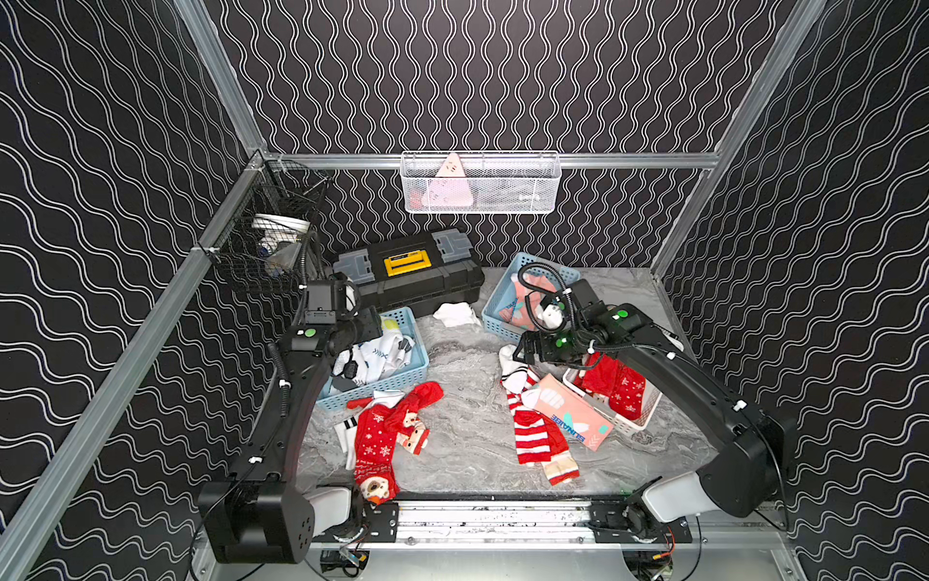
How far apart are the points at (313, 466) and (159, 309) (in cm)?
45.8
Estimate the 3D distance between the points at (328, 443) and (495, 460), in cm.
40.0
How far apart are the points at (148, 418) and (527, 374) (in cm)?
76.3
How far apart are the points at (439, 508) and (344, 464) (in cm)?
23.9
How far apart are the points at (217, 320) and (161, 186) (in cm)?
28.7
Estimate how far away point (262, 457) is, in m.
0.419
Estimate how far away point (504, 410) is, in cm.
91.7
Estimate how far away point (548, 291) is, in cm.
72.3
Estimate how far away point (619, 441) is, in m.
0.870
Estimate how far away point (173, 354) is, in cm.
67.5
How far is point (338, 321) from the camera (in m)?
0.649
